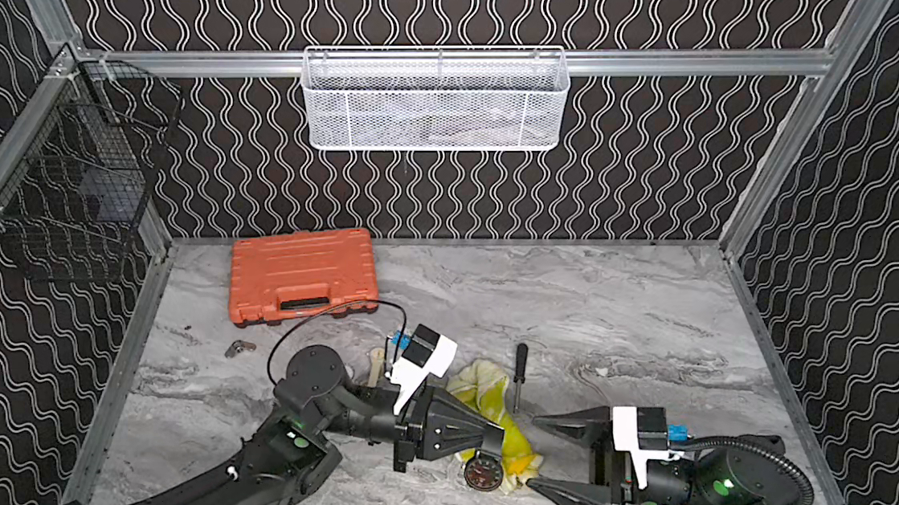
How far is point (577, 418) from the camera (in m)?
0.62
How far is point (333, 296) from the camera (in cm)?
107.8
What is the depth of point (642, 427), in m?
0.54
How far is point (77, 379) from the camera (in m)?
0.98
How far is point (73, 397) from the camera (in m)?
0.98
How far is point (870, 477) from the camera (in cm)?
88.4
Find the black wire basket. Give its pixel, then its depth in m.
(70, 195), 0.960 m
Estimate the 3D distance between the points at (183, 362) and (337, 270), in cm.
31.7
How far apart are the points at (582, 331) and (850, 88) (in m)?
0.56
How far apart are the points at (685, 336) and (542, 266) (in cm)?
29.5
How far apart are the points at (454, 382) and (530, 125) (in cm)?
43.0
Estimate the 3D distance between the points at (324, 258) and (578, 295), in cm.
49.3
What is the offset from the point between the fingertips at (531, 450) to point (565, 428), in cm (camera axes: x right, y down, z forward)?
4.4, -1.6, 3.1
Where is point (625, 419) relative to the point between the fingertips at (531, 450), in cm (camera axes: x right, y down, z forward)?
7.0, -4.7, -7.9
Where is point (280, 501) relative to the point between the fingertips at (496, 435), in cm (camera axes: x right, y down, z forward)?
-21.8, 5.4, -4.8
